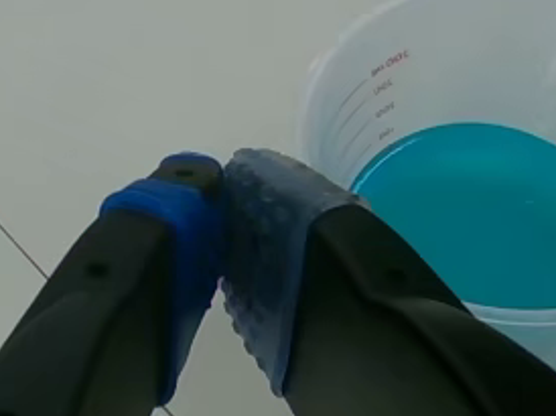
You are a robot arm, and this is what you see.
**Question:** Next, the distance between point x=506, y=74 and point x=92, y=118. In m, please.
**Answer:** around 0.154 m

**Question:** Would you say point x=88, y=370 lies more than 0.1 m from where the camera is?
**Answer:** no

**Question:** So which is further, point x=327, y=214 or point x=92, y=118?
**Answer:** point x=92, y=118

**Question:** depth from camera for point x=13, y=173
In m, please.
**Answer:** around 0.303 m

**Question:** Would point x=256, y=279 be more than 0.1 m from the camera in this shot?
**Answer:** yes

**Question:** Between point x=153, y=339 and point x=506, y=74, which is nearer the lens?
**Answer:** point x=153, y=339

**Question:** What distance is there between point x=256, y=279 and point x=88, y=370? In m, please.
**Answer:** around 0.047 m

